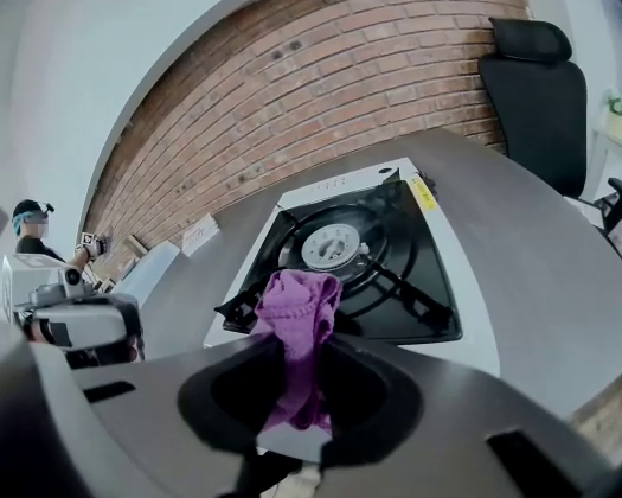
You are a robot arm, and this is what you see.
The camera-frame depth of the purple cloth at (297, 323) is 9.6 centimetres.
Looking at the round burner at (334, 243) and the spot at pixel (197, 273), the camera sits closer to the round burner at (334, 243).
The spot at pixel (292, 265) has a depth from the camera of 20.5 centimetres.
